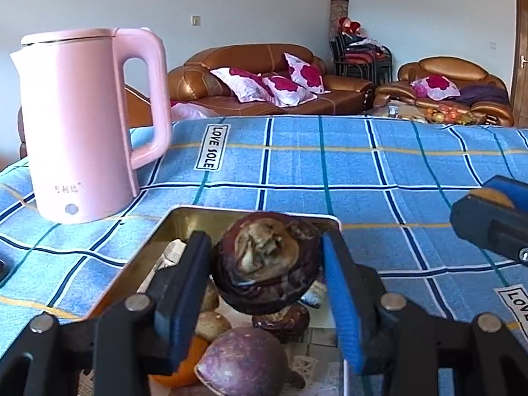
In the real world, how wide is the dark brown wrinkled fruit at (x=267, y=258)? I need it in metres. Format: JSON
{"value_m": 0.036}

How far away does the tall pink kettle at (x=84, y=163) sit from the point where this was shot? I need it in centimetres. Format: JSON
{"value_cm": 32.2}

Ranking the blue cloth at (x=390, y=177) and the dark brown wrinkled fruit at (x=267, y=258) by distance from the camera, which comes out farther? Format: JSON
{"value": "blue cloth"}

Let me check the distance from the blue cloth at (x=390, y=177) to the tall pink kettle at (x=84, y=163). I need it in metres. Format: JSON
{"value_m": 0.371}

